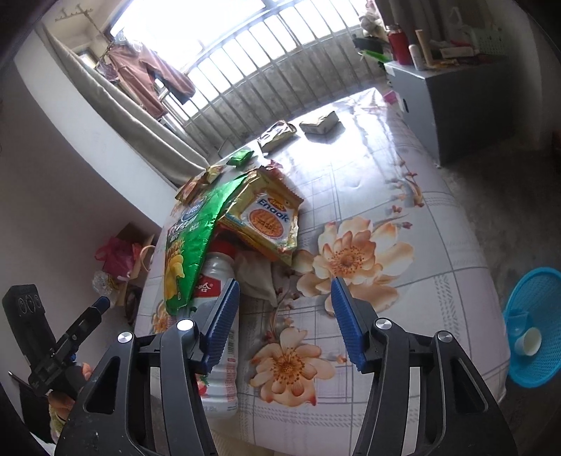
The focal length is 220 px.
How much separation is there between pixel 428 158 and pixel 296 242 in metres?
0.219

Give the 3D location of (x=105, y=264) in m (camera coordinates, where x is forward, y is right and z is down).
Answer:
(0.918, -1.049, 0.198)

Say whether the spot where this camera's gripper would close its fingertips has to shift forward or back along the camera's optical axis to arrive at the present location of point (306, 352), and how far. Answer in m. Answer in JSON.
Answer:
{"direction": "forward", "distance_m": 0.050}

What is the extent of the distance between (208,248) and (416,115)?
3.201 feet

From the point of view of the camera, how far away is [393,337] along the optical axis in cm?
6.7

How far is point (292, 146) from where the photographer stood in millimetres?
435

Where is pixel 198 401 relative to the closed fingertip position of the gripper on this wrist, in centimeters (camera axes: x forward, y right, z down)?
(-8.4, -2.7, 1.4)

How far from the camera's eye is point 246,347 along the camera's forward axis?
0.216m

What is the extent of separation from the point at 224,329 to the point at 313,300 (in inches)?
5.49

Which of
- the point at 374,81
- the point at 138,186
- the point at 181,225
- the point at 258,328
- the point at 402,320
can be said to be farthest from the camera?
the point at 374,81

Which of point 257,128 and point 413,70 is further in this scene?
point 257,128

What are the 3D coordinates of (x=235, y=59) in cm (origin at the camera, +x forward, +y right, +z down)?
(149.2, -46.3, -157.6)

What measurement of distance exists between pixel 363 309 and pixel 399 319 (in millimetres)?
96

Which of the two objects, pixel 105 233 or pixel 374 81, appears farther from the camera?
pixel 374 81

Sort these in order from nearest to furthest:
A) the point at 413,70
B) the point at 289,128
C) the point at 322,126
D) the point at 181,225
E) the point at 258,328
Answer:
the point at 258,328 < the point at 181,225 < the point at 322,126 < the point at 289,128 < the point at 413,70

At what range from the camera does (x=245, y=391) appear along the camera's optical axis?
180 mm

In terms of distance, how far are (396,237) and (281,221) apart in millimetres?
139

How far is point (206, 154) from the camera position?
2159mm

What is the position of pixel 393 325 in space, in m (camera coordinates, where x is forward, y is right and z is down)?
(0.073, 0.043, 0.038)

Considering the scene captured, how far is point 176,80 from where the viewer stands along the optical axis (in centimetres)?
142.8

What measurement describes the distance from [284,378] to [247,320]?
0.288 feet

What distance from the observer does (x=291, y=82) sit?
1.697 m

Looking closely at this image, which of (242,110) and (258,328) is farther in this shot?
(242,110)

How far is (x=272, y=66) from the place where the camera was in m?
1.569

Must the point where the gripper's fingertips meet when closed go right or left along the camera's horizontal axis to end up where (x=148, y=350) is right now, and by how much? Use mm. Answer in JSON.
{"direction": "left", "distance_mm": 54}

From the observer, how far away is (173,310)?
0.703 ft

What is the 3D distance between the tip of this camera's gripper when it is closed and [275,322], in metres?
0.110
